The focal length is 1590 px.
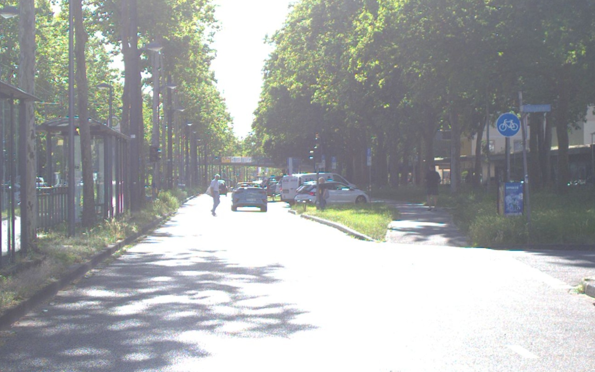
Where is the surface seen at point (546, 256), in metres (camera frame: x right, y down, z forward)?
(4.62, 1.31, 29.84)

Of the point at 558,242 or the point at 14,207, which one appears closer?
the point at 14,207

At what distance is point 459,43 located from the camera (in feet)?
181

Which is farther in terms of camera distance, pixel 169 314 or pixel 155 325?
pixel 169 314

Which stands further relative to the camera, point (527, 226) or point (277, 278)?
point (527, 226)

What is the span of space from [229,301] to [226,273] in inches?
232

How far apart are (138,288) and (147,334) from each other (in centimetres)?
626

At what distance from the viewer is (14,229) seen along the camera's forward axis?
2067 centimetres

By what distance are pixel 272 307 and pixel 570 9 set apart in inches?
983

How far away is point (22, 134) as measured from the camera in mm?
21846

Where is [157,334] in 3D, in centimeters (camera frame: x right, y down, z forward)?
(-136, 143, 1545)

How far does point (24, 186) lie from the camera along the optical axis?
22.0 m

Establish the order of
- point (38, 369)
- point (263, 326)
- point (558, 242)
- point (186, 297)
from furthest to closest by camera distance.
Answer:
point (558, 242) > point (186, 297) > point (263, 326) > point (38, 369)

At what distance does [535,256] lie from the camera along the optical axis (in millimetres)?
30101

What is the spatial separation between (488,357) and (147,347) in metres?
3.06

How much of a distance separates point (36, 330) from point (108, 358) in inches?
97.2

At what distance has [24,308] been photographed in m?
16.6

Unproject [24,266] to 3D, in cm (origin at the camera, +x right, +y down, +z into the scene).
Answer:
(-364, 107, 2115)

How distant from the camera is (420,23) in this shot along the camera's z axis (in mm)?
51899

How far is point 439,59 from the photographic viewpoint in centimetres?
5791

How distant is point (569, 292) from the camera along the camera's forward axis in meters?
21.2

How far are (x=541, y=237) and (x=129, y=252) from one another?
967cm

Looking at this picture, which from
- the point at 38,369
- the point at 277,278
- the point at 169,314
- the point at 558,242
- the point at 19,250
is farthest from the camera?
the point at 558,242
